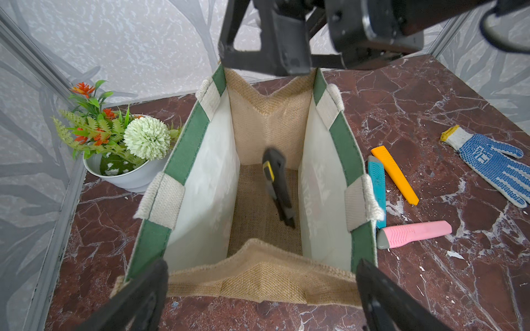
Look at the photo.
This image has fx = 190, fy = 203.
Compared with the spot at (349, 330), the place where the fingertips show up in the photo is higher.
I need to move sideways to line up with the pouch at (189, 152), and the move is 0.077 m left.
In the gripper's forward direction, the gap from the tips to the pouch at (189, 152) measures 0.116 m.
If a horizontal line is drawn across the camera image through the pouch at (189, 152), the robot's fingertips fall below it.
